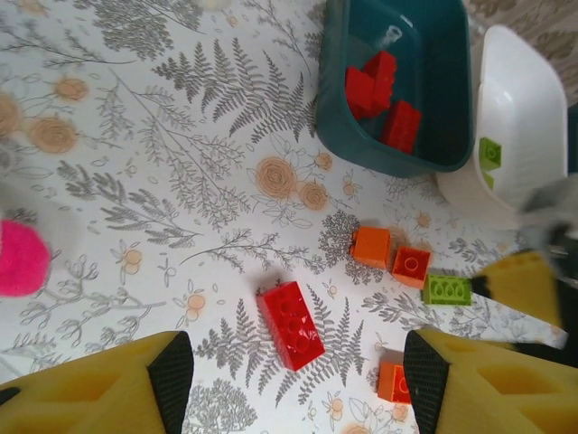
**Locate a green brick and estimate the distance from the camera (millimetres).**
(489,153), 438 millimetres

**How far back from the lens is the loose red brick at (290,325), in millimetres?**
Somewhere near 280 millimetres.

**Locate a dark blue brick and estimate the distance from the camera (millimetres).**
This photo doesn't show any dark blue brick.

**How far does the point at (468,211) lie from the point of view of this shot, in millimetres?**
It's roughly 410 millimetres from the lens.

